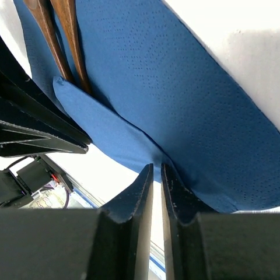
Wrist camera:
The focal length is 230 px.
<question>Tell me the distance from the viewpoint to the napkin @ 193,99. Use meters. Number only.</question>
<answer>0.103</answer>
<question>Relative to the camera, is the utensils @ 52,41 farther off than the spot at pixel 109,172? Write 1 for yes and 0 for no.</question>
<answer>0</answer>
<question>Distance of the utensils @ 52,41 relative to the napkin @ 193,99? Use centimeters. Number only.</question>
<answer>10.8</answer>
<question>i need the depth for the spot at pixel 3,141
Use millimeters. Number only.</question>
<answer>198</answer>
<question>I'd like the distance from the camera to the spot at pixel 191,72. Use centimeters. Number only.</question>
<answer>9.6</answer>
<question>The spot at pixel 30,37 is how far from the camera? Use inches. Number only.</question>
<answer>7.6</answer>
